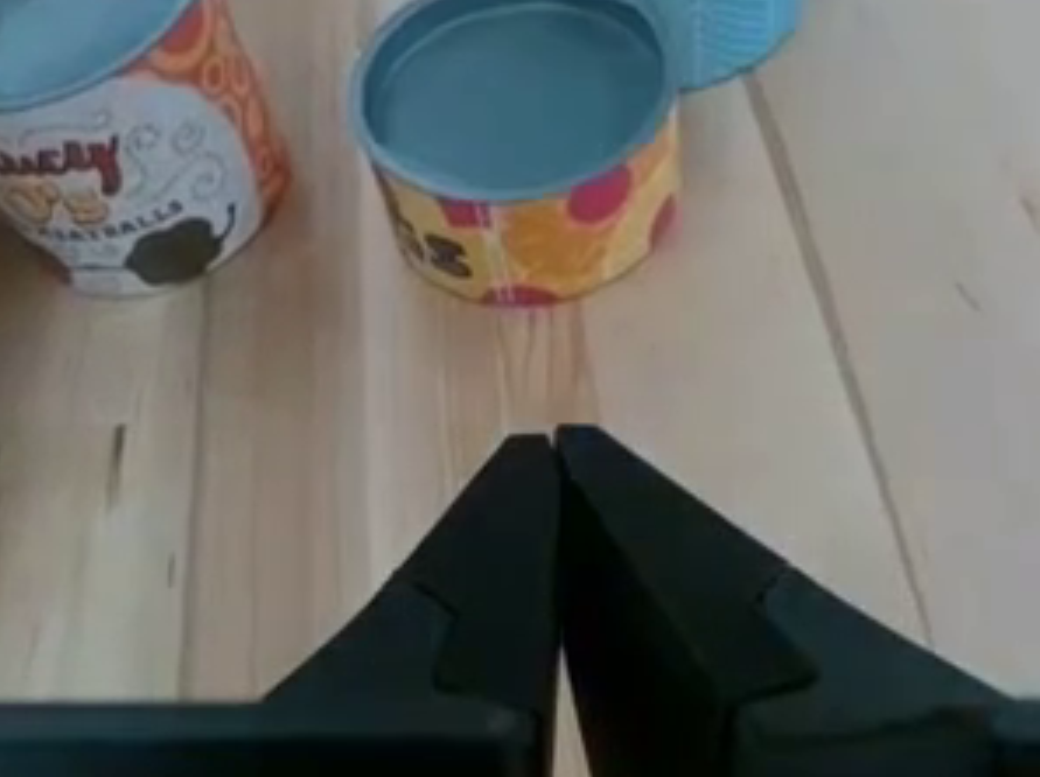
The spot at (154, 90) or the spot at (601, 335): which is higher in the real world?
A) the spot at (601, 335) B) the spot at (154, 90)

B

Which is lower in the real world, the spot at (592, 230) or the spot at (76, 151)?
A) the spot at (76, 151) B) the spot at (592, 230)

B

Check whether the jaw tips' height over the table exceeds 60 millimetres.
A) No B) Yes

B

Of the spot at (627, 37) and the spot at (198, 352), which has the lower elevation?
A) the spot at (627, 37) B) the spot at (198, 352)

B

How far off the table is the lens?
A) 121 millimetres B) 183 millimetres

B

